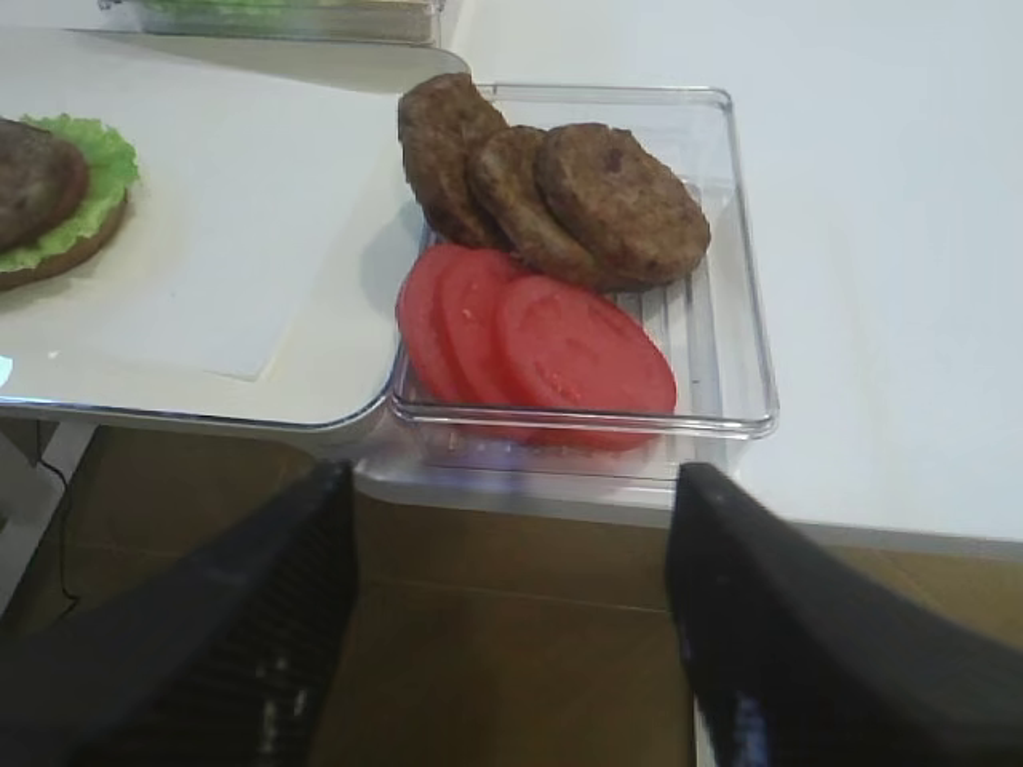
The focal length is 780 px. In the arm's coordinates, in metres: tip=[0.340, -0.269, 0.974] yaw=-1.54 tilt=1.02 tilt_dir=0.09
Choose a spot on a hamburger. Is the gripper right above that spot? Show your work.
Hamburger: at (69, 168)
Where the gripper would land: (554, 734)
Gap right in the picture ≈ -0.215 m
Gap up in the picture ≈ 0.233 m
Picture right, in the arm's axes = (cos(yaw), sin(yaw)) = (cos(-1.54), sin(-1.54)) = (0.031, -1.000)
Picture up, in the arm's axes = (-sin(yaw), cos(yaw)) = (1.000, 0.031)
Move = gap right · picture right + gap up · picture up = -0.215 · (0.031, -1.000) + 0.233 · (1.000, 0.031) = (0.226, 0.222) m
Goal = tip + move = (0.340, -0.269) + (0.226, 0.222) = (0.566, -0.047) m
Distance to move = √(0.226² + 0.222²) = 0.317 m
Lined up (within 0.02 m)? 0.317 ≥ 0.02, so no
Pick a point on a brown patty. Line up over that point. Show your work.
Brown patty: at (619, 200)
Where the gripper would land: (554, 734)
Gap right in the picture ≈ 0.034 m
Gap up in the picture ≈ 0.197 m
Picture right, in the arm's axes = (cos(yaw), sin(yaw)) = (cos(-1.54), sin(-1.54)) = (0.031, -1.000)
Picture up, in the arm's axes = (-sin(yaw), cos(yaw)) = (1.000, 0.031)
Move = gap right · picture right + gap up · picture up = 0.034 · (0.031, -1.000) + 0.197 · (1.000, 0.031) = (0.198, -0.028) m
Goal = tip + move = (0.340, -0.269) + (0.198, -0.028) = (0.538, -0.297) m
Distance to move = √(0.198² + (-0.028)²) = 0.200 m
Lined up already (within 0.02 m)? 0.200 ≥ 0.02, so no
